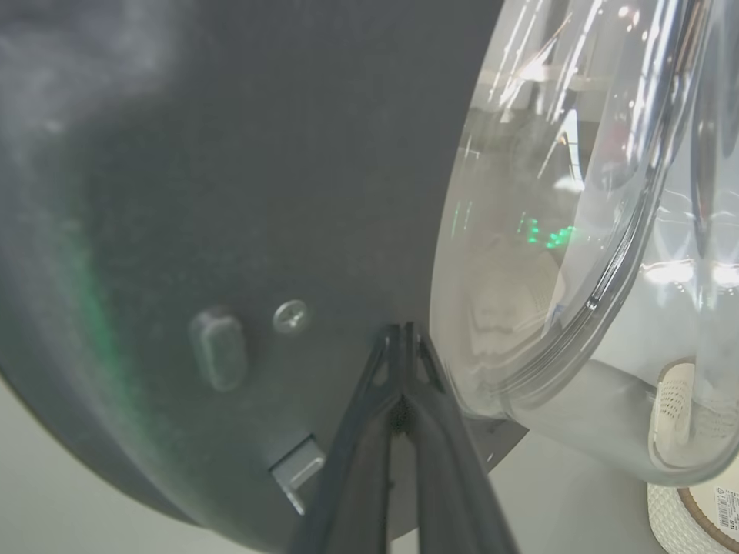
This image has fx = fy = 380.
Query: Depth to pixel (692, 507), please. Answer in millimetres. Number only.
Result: 314
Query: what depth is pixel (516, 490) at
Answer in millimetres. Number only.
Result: 483
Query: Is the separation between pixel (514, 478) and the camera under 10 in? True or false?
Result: false
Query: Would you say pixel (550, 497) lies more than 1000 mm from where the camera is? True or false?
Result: false
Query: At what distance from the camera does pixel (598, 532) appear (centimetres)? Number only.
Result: 43.5
